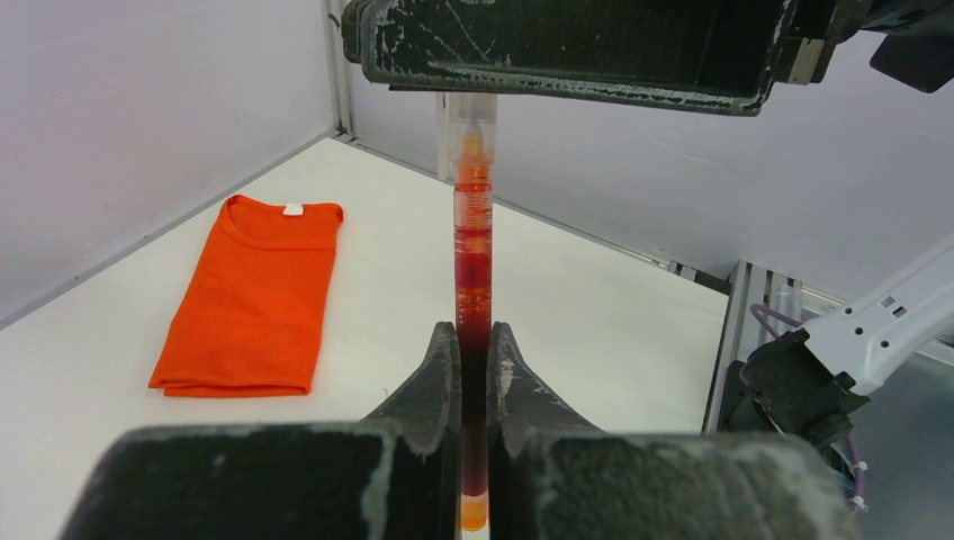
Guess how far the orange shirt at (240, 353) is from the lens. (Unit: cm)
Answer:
50.2
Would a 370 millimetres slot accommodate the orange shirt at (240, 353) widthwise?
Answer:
Yes
